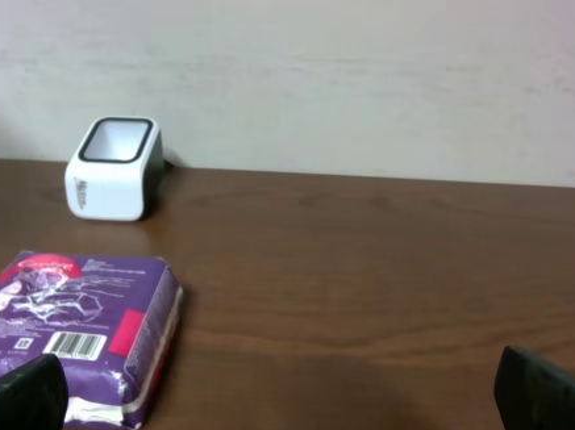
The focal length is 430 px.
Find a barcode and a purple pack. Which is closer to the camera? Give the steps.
Barcode: at (74, 346), depth ≈ 24.2 cm
Purple pack: at (83, 308), depth ≈ 26.8 cm
Compare the depths: 24.2 < 26.8
Closer to the camera: barcode
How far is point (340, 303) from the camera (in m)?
0.366
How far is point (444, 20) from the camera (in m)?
0.480
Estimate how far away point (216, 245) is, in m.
0.443
